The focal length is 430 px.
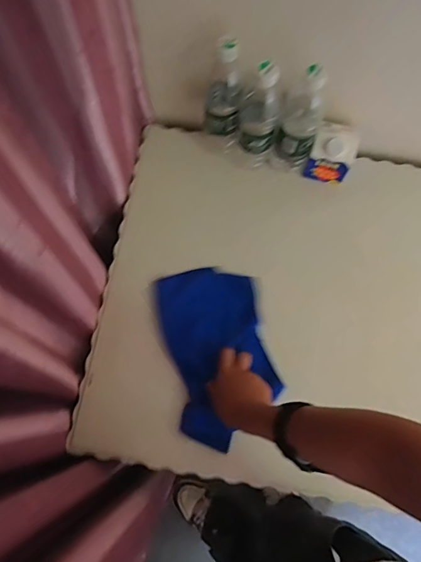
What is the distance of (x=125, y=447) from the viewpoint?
666mm

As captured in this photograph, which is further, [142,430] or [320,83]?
[142,430]

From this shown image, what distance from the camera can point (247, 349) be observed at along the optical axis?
703mm

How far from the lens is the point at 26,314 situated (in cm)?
48.9

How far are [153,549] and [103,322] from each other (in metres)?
0.720

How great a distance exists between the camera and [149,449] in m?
0.671

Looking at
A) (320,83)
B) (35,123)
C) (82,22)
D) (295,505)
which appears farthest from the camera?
(295,505)

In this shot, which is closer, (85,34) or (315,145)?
(85,34)

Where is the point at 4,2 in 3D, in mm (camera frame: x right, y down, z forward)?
(-181, -244, 382)

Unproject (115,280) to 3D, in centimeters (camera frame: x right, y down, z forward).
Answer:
(-16.1, -0.1, 73.8)

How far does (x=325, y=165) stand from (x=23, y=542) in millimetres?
669

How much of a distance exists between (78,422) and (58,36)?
520mm

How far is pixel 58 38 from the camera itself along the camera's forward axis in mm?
447

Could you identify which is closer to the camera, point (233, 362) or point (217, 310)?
point (233, 362)

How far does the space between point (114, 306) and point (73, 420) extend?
0.615ft

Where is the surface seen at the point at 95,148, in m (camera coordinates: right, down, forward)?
(-0.165, -0.192, 0.627)

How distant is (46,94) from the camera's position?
49.1 cm

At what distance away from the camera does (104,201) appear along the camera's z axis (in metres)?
0.758

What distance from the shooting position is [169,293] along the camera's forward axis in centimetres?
71.8

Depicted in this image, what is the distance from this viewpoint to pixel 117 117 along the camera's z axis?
0.577 meters

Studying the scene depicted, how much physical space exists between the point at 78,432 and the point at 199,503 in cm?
63.0

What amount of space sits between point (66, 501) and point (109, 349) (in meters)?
0.292

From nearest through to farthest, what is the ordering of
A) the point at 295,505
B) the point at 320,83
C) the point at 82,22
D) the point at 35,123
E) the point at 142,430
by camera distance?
1. the point at 82,22
2. the point at 35,123
3. the point at 320,83
4. the point at 142,430
5. the point at 295,505
